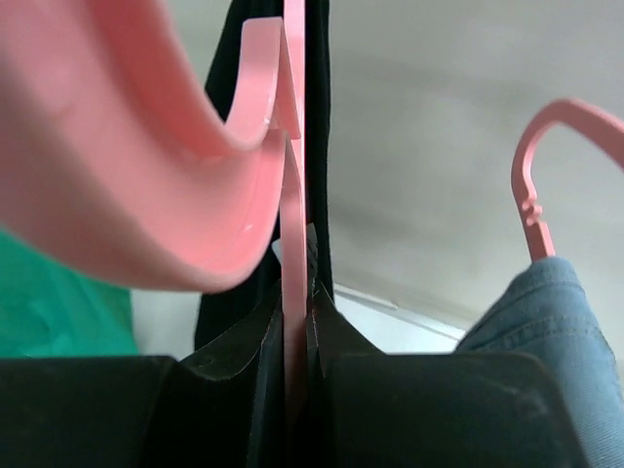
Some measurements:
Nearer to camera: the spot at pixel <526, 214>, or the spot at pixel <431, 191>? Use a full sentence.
In the comparison between the spot at pixel <526, 214> and the spot at pixel <431, 191>, the closer to the camera is the spot at pixel <526, 214>.
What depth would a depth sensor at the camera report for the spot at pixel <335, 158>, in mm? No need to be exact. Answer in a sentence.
The distance from the camera to the spot at pixel <335, 158> comes out to 510 millimetres.
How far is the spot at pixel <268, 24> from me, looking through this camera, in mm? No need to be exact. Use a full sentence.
The picture puts the spot at pixel <268, 24> at a depth of 103 millimetres.
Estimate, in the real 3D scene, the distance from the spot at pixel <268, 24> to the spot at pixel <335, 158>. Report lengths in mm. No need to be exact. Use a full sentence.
The spot at pixel <268, 24> and the spot at pixel <335, 158> sit about 412 millimetres from each other.
